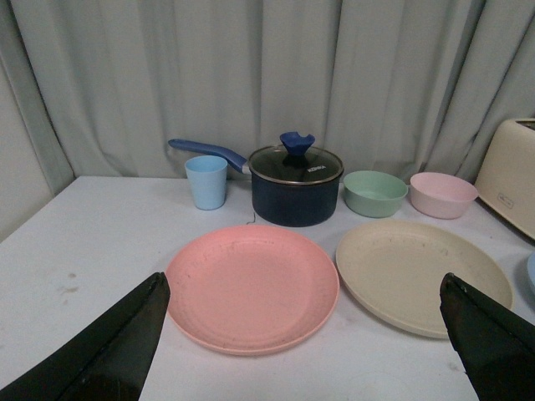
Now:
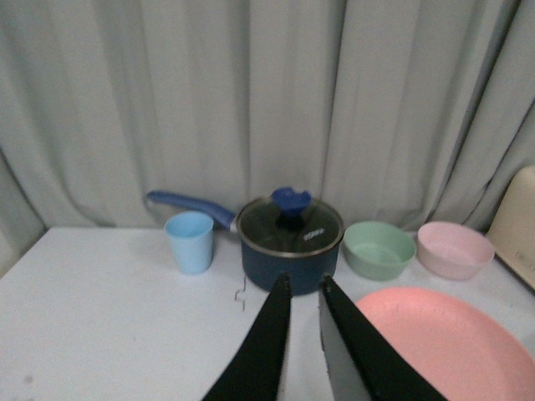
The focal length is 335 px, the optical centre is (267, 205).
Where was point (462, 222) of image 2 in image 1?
[453, 174]
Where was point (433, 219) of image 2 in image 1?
[425, 170]
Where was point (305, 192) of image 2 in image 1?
[309, 135]
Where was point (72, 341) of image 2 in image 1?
[105, 252]
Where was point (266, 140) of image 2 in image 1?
[275, 91]
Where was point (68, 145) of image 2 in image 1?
[101, 94]
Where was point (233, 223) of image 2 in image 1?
[245, 165]
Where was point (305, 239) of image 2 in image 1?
[309, 171]
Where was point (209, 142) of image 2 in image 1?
[225, 92]
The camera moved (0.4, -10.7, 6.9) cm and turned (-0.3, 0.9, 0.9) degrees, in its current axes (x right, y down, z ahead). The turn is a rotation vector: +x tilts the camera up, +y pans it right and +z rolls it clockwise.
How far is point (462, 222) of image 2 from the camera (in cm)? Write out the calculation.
In image 1: (453, 174)
Lens distortion: small
With the camera's turn undone = (453, 174) rotated by (0.3, -0.9, -0.9) degrees = (446, 170)
Disparity in y = 170 − 222 = -52 px
Pixels from centre = 170 − 205 = -35 px
Depth = (focal length × move down − pixels from centre × move ahead) / disparity = (335 × (-10.7) − (-35) × 6.9) / (-52) = (-3584.5 − (-241.5)) / (-52) = -3343 / (-52) = 64.3 cm
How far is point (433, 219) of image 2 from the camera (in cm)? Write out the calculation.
In image 1: (425, 170)
Lens distortion: small
With the camera's turn undone = (425, 170) rotated by (0.3, -0.9, -0.9) degrees = (418, 166)
Disparity in y = 166 − 219 = -53 px
Pixels from centre = 166 − 205 = -39 px
Depth = (focal length × move down − pixels from centre × move ahead) / disparity = (335 × (-10.7) − (-39) × 6.9) / (-53) = (-3584.5 − (-269.1)) / (-53) = -3315.4 / (-53) = 62.6 cm
